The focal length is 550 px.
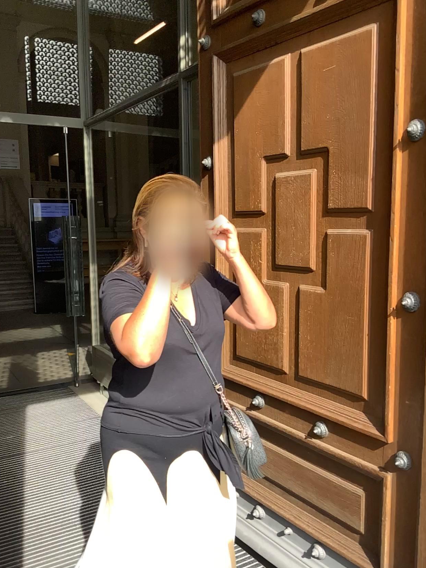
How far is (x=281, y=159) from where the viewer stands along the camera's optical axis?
2.16m

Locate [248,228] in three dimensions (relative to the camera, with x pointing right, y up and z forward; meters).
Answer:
(0.15, 0.24, 2.37)

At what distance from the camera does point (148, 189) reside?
4.82 ft

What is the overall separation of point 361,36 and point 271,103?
48 centimetres

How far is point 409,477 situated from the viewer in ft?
5.77

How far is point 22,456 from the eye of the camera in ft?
11.3

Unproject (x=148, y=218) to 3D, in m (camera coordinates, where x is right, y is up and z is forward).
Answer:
(-0.17, 0.17, 1.43)

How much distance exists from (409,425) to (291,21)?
149 centimetres

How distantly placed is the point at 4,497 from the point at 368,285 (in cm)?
226

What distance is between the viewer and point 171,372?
1.47 meters

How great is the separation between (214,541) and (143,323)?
721 millimetres

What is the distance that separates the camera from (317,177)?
6.59 ft

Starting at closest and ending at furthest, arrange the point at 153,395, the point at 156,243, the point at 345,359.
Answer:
the point at 156,243 < the point at 153,395 < the point at 345,359

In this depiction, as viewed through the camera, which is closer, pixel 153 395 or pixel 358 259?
pixel 153 395

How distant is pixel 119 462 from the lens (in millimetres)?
1493

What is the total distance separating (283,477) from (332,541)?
0.32 metres

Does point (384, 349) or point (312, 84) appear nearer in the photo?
point (384, 349)

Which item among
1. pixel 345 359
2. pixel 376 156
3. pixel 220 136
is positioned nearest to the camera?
pixel 376 156

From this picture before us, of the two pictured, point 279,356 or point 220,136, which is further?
point 220,136

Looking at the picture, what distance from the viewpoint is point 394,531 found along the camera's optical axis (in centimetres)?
181

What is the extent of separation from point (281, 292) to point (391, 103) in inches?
32.9

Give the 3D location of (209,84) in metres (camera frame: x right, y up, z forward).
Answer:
(-0.01, 0.91, 2.51)

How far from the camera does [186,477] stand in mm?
1518
